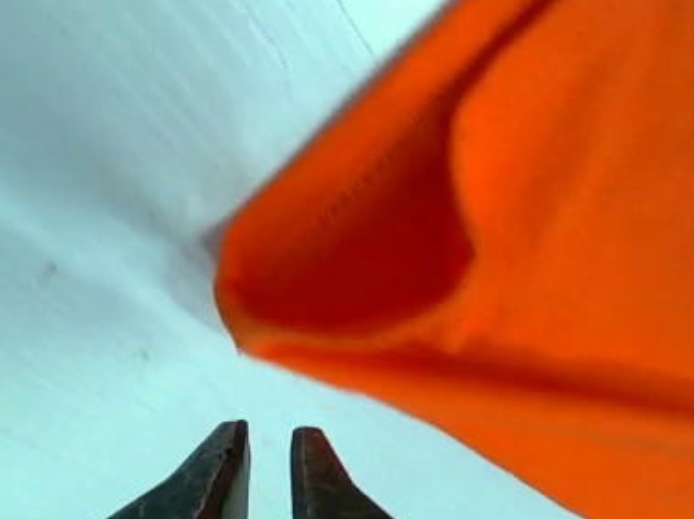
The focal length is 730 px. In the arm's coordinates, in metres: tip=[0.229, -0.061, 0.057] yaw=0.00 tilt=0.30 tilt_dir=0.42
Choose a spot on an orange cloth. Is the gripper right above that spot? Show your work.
Orange cloth: at (591, 236)
Going straight down, the gripper lands at: (239, 349)
Error right in the picture ≈ 0.099 m
Error up in the picture ≈ 0.005 m
Picture right, in the arm's axes = (cos(yaw), sin(yaw)) = (cos(0.00), sin(0.00)) = (1.000, 0.000)
Picture up, in the arm's axes = (-sin(yaw), cos(yaw)) = (0.000, 1.000)
Move = error right × picture right + error up × picture up = 0.099 × (1.000, 0.000) + 0.005 × (0.000, 1.000) = (0.099, 0.005) m
Target = tip + move = (0.229, -0.061) + (0.099, 0.005) = (0.328, -0.056) m
Length of the move = √(0.099² + 0.005²) = 0.099 m
Lined up (within 0.02 m)? 0.099 ≥ 0.02, so no
